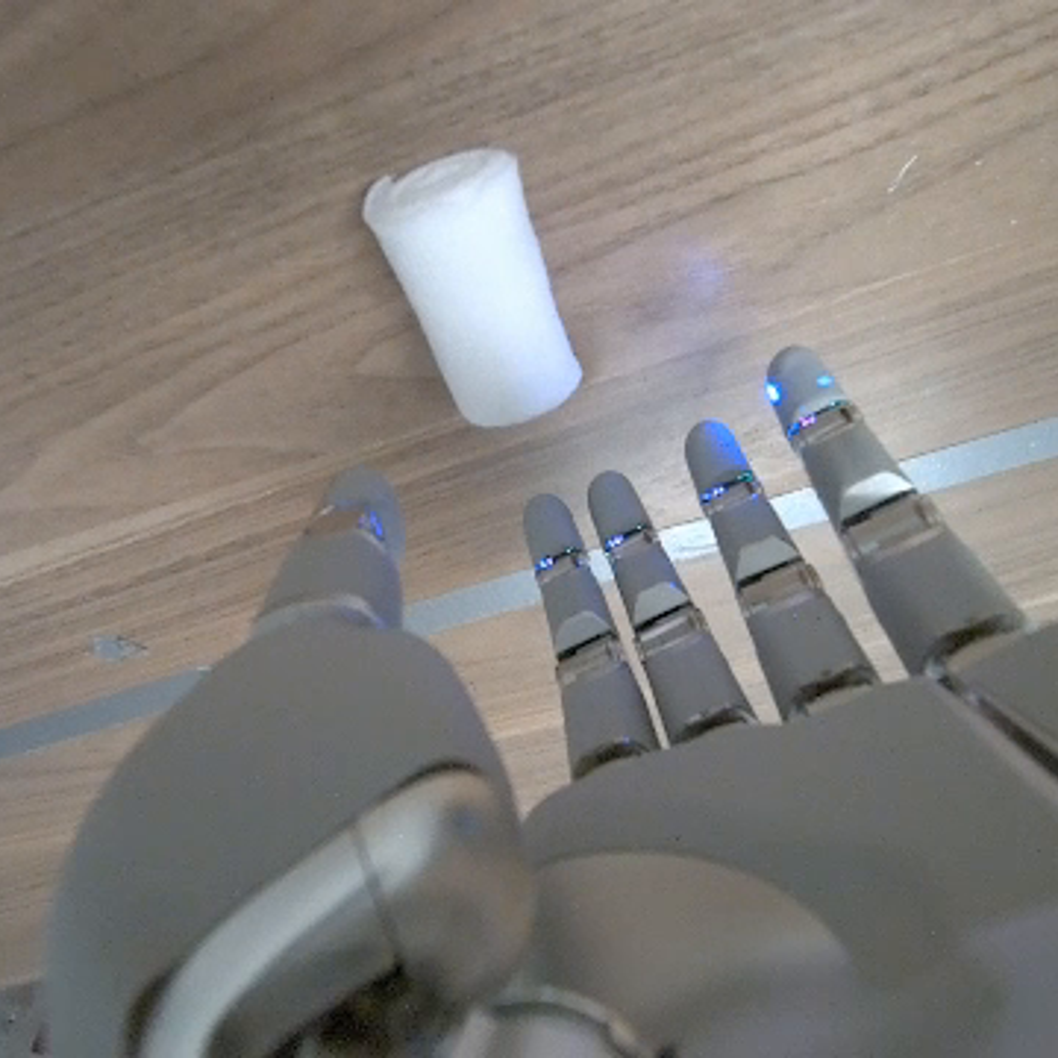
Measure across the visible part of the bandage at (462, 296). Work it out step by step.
Physical size ≈ 3.1 cm
Edges: (415, 311), (544, 271)
Size in pixels = √((544 − 415)² + (311 − 271)²) = 135 px
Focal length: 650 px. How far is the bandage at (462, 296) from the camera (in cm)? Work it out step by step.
Distance = focal length × physical size / size in pixels = 650 × 3.1 / 135 = 14.9 cm
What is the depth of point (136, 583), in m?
0.23
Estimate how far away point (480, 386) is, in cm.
16.1
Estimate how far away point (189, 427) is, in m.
0.19
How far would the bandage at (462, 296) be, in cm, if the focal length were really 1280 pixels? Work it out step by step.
Distance = focal length × physical size / size in pixels = 1280 × 3.1 / 135 = 29.4 cm
